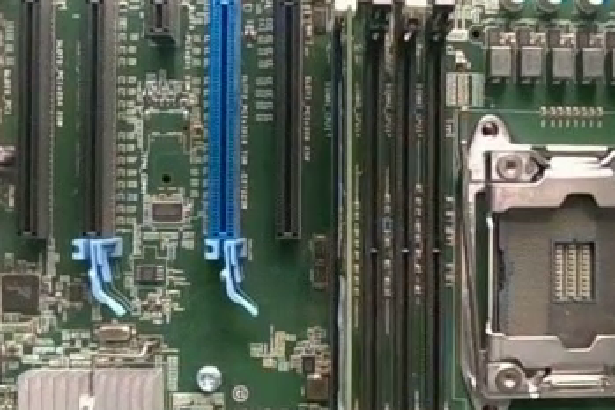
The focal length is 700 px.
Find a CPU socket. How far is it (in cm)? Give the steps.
Pixel: (575, 270)
Edge pixels: (576, 147), (579, 399)
Span in the image = √((579 - 576)² + (399 - 147)²) = 252 px
Actual span ≈ 8.4 cm
Depth = focal length · actual span / span in the image = 700 · 8.4 / 252 = 23.3 cm
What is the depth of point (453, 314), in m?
0.231
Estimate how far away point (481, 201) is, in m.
0.231
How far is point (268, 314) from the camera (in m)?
0.230
